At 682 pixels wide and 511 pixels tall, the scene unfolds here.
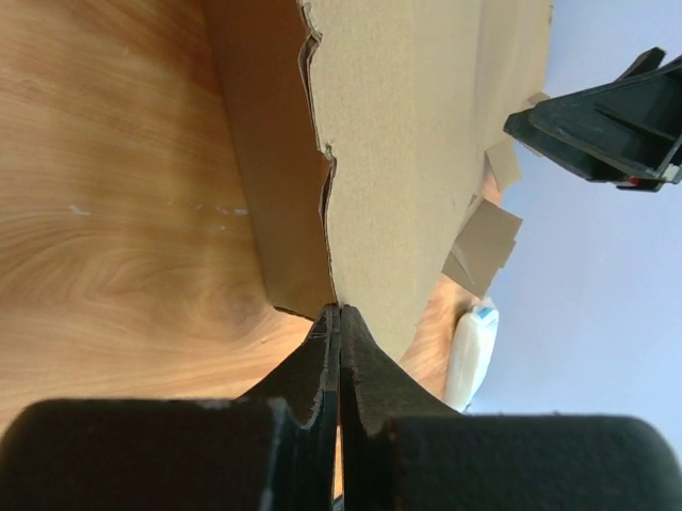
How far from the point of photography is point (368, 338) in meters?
0.114

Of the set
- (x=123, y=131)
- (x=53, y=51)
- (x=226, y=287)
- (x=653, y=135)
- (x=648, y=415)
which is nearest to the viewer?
(x=53, y=51)

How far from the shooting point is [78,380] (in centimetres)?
16.5

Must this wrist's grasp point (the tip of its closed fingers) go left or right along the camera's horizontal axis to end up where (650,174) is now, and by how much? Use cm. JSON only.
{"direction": "right", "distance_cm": 18.4}

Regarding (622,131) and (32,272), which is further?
(622,131)

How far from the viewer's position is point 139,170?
0.172m

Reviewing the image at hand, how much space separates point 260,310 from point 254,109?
0.355 feet

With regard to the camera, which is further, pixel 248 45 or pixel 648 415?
pixel 648 415

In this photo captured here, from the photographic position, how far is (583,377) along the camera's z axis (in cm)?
71.3

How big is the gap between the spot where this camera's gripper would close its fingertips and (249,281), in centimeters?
10.0

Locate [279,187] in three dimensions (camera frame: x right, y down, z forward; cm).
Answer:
(-2.6, -2.9, 19.8)

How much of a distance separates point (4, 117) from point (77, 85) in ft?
0.081

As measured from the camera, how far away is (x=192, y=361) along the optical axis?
212 millimetres

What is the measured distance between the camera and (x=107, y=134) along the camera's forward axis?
15.9 cm

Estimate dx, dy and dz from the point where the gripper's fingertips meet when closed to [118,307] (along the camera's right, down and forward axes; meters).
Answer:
(-0.084, 0.001, 0.025)

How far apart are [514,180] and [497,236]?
0.415 ft

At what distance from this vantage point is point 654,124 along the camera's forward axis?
0.270 meters

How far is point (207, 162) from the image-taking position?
200 millimetres

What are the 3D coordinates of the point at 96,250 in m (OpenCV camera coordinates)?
(-0.087, -0.002, 0.163)

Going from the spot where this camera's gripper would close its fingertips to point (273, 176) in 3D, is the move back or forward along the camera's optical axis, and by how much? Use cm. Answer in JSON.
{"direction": "forward", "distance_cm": 4.9}

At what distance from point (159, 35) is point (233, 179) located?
6.7cm

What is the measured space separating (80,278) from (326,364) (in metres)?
0.109

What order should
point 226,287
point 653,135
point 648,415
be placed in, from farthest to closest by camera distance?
point 648,415 → point 653,135 → point 226,287

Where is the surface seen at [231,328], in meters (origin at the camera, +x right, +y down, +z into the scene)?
(-0.055, 0.037, 0.232)

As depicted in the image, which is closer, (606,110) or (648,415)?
(606,110)

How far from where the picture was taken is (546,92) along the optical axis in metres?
0.774

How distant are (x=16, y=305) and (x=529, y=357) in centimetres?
75.3
